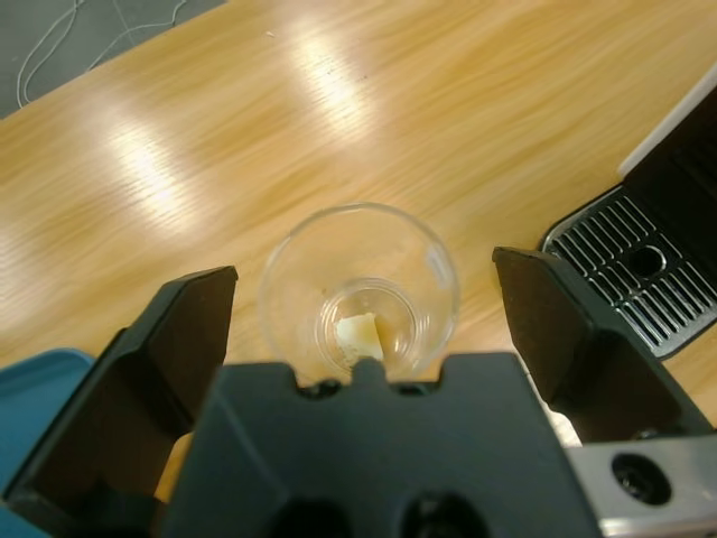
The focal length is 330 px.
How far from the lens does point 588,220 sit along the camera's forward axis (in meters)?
0.182

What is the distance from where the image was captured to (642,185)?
176 mm

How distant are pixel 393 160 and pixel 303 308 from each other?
0.391ft

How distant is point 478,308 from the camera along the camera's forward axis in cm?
19.6

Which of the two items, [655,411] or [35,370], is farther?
[35,370]

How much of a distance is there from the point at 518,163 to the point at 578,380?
0.612ft

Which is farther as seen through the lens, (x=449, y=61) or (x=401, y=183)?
(x=449, y=61)

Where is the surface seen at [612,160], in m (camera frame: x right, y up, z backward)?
(0.164, 0.086, -0.220)

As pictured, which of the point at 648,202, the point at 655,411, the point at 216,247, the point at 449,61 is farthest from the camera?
the point at 449,61

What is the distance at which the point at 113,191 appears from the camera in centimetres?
23.6

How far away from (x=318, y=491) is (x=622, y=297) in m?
0.188

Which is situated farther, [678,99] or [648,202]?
[678,99]

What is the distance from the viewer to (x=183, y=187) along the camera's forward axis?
0.765ft

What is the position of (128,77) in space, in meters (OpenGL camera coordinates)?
(-0.194, 0.174, -0.268)

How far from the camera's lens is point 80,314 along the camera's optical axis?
0.210 meters

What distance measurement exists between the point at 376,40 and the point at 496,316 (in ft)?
0.767

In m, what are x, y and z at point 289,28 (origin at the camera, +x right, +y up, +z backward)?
(-0.063, 0.216, -0.272)

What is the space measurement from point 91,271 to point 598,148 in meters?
0.349

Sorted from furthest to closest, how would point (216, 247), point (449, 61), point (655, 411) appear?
point (449, 61) → point (216, 247) → point (655, 411)

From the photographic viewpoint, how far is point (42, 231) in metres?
0.230

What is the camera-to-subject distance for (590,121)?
229mm

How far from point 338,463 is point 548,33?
13.43 inches

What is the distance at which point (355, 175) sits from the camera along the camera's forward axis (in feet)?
0.749
